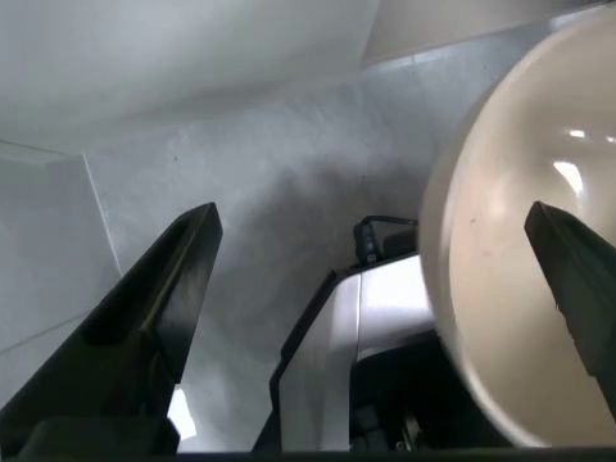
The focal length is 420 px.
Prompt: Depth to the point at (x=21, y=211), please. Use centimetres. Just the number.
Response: 53.0

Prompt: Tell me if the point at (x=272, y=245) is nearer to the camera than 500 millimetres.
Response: no

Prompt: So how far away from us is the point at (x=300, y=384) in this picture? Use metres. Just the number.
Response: 0.468

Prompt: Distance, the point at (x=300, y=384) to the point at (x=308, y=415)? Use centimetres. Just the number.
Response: 3.5

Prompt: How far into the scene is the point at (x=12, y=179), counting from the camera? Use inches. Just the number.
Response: 20.9

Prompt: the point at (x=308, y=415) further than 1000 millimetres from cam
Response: no

